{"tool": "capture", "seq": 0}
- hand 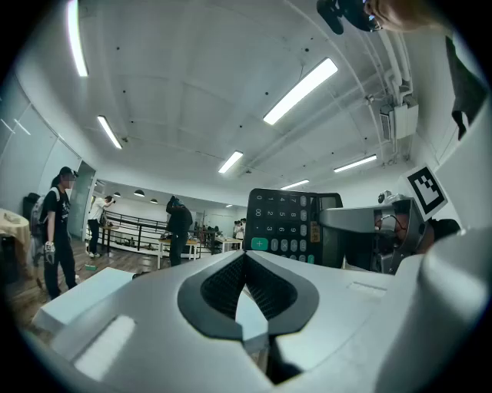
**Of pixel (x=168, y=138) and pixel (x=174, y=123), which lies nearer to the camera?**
Closer: pixel (x=174, y=123)

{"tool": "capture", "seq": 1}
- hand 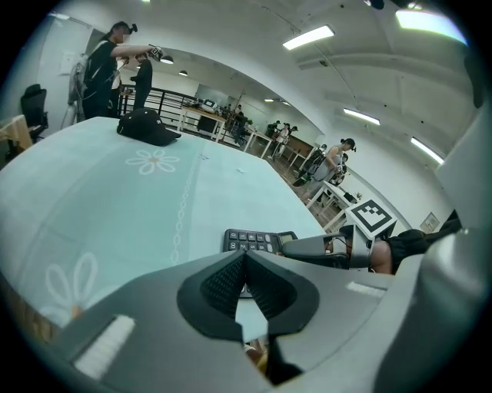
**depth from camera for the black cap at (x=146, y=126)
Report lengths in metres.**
It's roughly 0.32 m from the lens.

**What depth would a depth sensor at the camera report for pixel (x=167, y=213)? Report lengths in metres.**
The camera is 0.19 m from pixel (x=167, y=213).

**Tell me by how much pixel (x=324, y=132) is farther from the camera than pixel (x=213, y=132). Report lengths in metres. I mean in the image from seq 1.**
Depth difference is 0.79 m.

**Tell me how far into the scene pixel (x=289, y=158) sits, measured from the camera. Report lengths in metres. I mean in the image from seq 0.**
That's 3.53 m.

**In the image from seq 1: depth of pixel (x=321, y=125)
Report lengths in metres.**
That's 3.77 m.

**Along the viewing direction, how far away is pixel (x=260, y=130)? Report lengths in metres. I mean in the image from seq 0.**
Estimated at 2.67 m.

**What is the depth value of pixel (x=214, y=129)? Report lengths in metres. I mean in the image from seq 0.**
That's 2.72 m.

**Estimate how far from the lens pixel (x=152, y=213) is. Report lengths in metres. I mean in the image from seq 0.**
6.19 m, roughly.

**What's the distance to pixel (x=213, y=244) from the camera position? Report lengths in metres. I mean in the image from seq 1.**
It's roughly 0.19 m from the lens.

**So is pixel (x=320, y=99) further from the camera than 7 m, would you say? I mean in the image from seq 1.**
No.

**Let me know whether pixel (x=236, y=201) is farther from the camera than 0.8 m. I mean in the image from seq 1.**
No.

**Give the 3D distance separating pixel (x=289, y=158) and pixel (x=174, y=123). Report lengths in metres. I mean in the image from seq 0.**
My estimate is 3.51 m.

